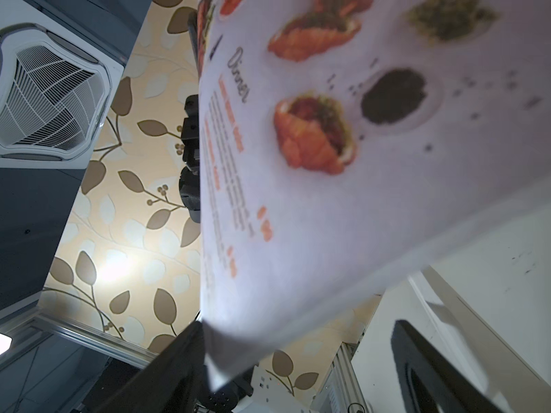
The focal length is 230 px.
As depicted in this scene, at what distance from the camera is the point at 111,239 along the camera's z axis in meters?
0.846

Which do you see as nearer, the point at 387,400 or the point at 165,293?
the point at 387,400

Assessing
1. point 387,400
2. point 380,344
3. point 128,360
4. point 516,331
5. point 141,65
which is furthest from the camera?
point 128,360

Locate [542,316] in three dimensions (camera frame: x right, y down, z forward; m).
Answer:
(0.375, 0.145, 0.292)

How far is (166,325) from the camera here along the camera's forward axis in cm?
85.9

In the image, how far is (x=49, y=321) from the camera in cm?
88.4

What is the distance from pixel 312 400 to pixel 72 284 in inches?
36.16

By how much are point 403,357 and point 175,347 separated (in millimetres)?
83

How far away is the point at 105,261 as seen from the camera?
33.78 inches

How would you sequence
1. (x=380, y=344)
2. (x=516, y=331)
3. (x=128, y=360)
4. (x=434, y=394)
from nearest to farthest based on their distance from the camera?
(x=434, y=394) < (x=516, y=331) < (x=380, y=344) < (x=128, y=360)

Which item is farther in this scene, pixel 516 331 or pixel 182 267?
pixel 182 267

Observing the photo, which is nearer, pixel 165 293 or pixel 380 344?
pixel 380 344

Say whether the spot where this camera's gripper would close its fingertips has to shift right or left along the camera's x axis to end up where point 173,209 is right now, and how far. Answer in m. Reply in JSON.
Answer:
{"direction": "left", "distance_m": 0.347}

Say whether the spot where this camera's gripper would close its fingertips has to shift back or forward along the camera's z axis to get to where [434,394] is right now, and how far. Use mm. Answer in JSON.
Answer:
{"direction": "back", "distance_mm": 28}

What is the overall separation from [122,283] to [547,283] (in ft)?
3.566

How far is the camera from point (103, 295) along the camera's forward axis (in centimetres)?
87.3

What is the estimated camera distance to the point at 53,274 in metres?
0.883

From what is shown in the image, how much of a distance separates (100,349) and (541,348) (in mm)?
1164

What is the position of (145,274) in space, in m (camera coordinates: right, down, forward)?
(-0.443, 0.218, 0.848)

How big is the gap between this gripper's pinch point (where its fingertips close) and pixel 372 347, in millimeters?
673

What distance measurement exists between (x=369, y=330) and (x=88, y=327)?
963 millimetres

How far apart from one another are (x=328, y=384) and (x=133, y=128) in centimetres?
100.2

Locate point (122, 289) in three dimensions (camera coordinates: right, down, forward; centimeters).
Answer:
(-52.8, 26.9, 86.4)

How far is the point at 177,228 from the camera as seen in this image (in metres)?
0.815

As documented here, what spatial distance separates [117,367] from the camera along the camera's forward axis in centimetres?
88.8

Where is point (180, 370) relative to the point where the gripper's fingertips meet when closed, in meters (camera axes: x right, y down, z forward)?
(-0.042, 0.003, -0.012)

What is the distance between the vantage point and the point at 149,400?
0.069 metres
